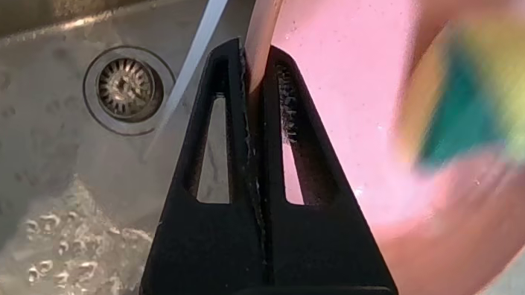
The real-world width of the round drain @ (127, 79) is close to 10 centimeters.
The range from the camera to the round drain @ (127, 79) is 63 centimeters.
